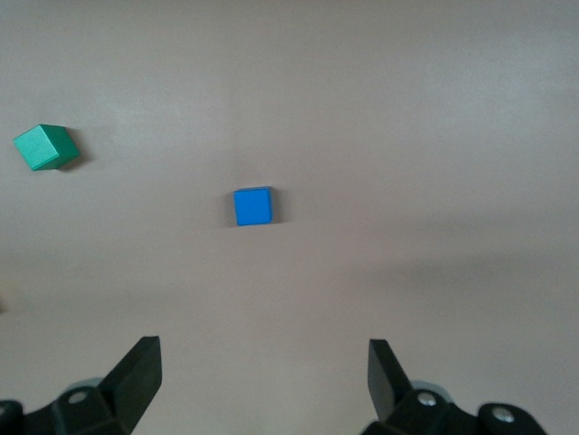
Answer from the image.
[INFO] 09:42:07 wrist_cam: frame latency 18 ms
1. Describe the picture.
A green cube and a blue cube sit apart on a plain greyish-beige surface, with two black gripper fingers at the bottom of the view.
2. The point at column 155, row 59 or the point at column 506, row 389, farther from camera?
The point at column 506, row 389 lies farther out.
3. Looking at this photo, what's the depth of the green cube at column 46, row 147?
Maybe 486 millimetres.
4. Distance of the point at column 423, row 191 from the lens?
542 millimetres or so.
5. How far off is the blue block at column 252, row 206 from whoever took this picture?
Roughly 500 millimetres from the viewpoint.
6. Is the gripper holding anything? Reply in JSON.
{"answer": "no"}
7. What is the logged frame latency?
The logged frame latency is 18 ms.
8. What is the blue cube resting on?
A plain greyish-beige surface
